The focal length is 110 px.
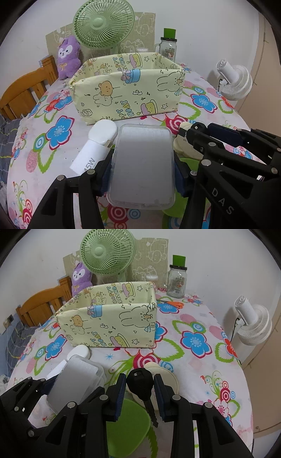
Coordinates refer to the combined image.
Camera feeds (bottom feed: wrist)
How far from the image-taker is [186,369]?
18.4 cm

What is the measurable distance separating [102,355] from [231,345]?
0.330m

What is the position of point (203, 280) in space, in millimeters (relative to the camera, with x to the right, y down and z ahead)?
(344, -373, 421)

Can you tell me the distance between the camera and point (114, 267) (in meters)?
0.282

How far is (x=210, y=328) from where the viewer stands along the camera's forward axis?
0.871ft

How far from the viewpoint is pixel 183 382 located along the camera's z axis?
0.550 feet

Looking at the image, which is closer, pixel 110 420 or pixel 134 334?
pixel 110 420

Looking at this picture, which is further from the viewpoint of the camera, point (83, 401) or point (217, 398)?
point (217, 398)

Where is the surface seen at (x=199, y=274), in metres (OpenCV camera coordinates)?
(0.313, -0.392, 0.404)

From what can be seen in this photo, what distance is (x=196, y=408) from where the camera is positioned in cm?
6.7

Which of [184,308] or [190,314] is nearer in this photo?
[190,314]

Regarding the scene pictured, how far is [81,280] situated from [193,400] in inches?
24.32

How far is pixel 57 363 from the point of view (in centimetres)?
20.0

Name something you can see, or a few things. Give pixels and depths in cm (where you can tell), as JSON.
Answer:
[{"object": "white fan", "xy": [253, 324]}, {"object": "black-headed key", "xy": [139, 384], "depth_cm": 11.7}, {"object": "green disc", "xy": [128, 422], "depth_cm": 12.5}, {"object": "cream round lid", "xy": [163, 375]}]

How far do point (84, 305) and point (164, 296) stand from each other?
0.311m

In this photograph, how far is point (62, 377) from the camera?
10.8cm

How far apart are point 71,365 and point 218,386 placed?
0.791 feet

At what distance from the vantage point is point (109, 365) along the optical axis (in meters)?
0.197
